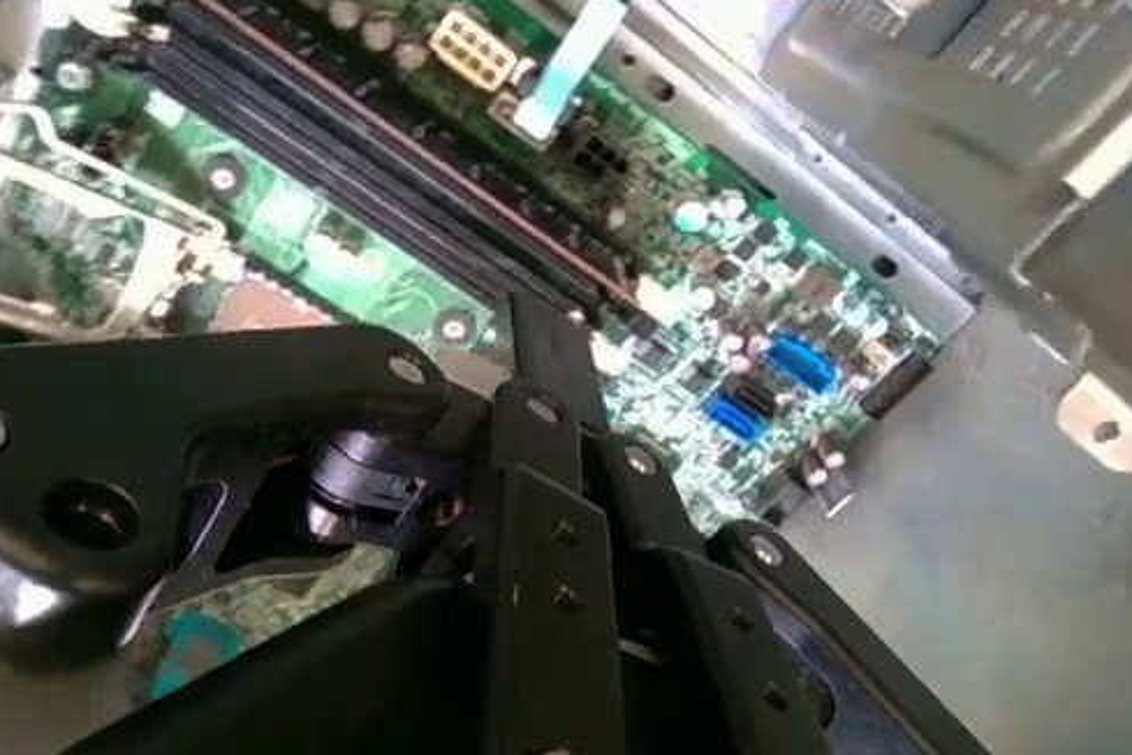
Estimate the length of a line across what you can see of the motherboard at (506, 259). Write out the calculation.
True span ≈ 24.2 cm
Edges: (75, 35), (851, 439)
Span in pixels = √((851 − 75)² + (439 − 35)²) = 875 px
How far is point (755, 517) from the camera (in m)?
0.290
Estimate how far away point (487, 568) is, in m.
0.085
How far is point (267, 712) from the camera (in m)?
0.066
